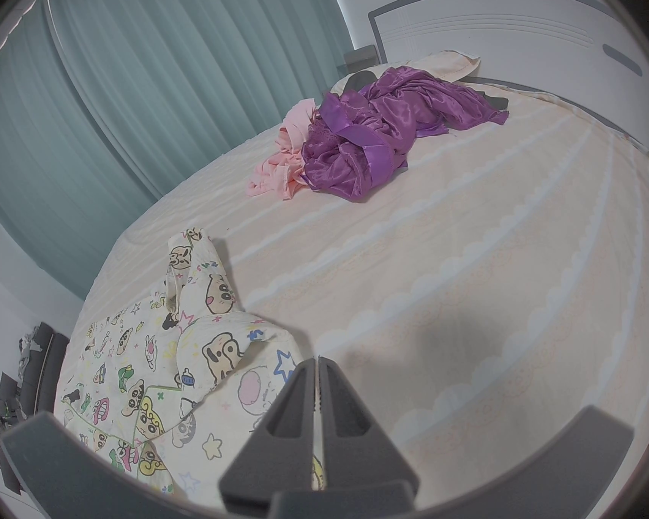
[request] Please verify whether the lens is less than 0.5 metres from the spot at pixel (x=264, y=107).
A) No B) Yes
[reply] A
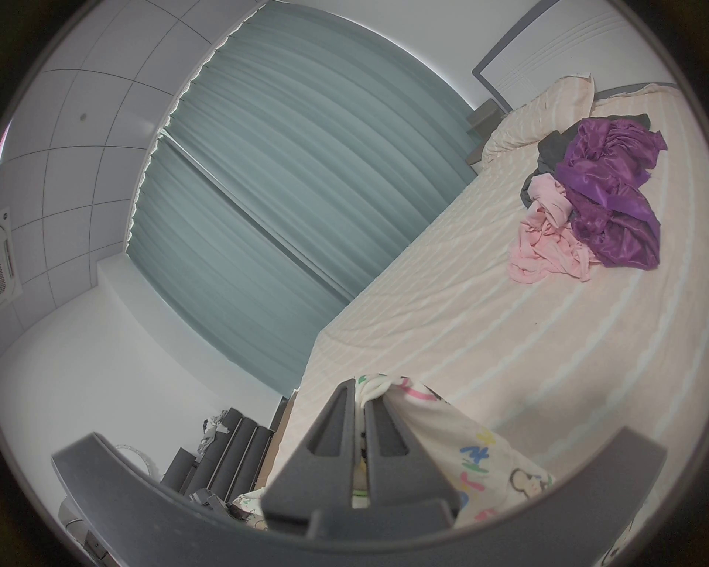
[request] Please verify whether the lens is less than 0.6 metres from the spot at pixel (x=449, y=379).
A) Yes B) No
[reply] A
